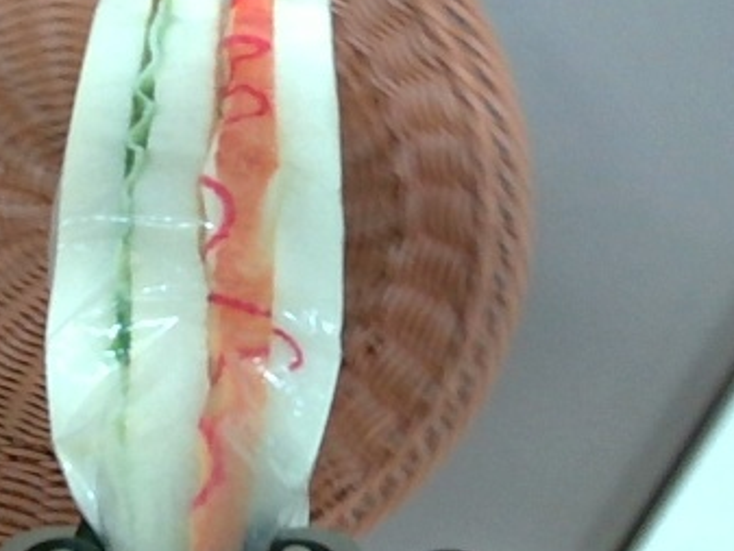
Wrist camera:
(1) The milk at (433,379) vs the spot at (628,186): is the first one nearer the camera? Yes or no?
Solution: I don't see the milk anywhere in the frame.
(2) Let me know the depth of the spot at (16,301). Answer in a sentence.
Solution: The camera is separated from the spot at (16,301) by 31.7 centimeters.
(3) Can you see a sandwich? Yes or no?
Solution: yes
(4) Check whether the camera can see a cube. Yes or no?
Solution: no
